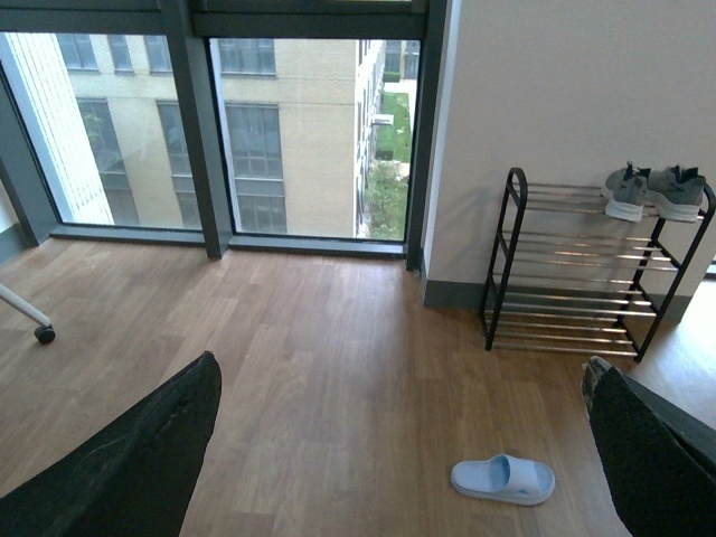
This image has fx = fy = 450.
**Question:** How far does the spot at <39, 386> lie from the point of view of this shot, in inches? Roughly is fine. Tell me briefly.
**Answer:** The z-distance from the camera to the spot at <39, 386> is 46 inches.

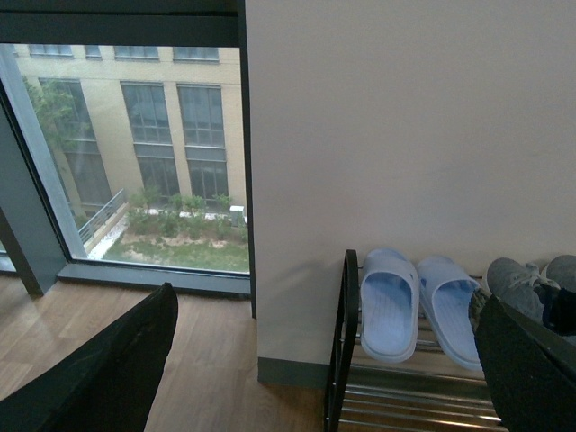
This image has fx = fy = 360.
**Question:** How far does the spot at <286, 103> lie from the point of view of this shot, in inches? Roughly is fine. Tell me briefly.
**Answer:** The z-distance from the camera to the spot at <286, 103> is 21 inches.

